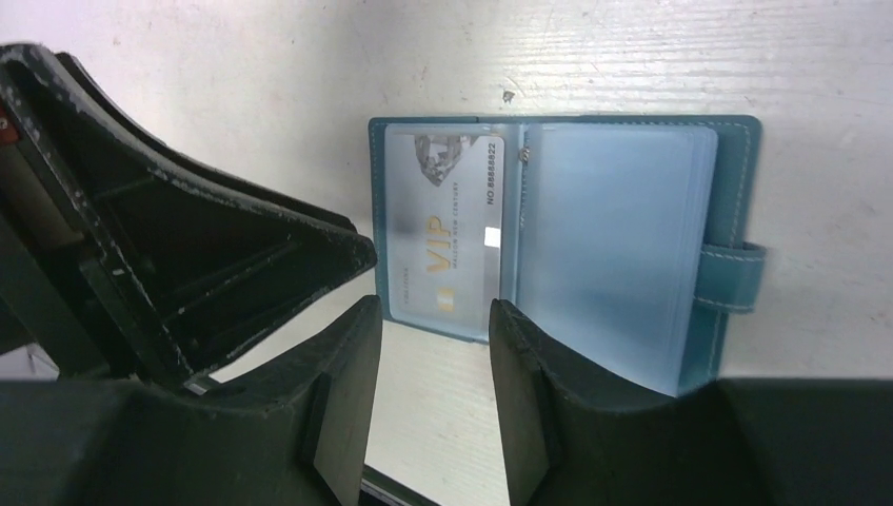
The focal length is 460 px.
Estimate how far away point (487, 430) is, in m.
0.231
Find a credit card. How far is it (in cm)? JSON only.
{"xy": [444, 166], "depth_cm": 20.1}
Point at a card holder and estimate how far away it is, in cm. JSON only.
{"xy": [624, 264], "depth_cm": 15.8}
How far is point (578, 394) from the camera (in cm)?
7.2
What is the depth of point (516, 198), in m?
0.184
